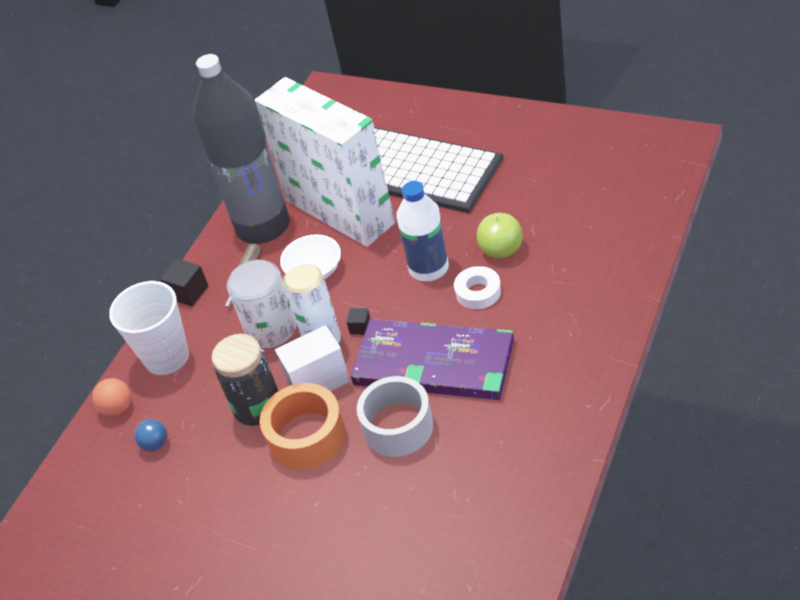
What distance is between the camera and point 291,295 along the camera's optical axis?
1535mm

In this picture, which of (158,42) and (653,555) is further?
(158,42)

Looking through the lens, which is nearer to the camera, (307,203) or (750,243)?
(307,203)

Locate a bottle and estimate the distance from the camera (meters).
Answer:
(421, 233), 1.611 meters

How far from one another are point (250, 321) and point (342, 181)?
0.24m

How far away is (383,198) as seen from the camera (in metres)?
1.72

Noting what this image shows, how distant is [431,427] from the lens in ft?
4.92

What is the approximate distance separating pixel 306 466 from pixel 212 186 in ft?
6.23

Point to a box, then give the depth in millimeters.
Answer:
(435, 357), 1559 millimeters

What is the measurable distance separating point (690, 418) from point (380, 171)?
1132 mm

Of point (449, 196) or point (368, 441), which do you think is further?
point (449, 196)

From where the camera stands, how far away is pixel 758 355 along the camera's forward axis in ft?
8.49

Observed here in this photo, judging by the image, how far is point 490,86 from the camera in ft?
10.03

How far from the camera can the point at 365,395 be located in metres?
1.50

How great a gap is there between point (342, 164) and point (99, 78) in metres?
2.31

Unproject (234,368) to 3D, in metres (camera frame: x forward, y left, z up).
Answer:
(1.468, 0.208, -0.086)

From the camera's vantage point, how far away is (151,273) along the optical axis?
120.84 inches

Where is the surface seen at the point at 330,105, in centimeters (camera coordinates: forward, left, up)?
(166.0, 9.9, 27.6)

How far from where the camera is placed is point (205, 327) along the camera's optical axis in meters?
1.69
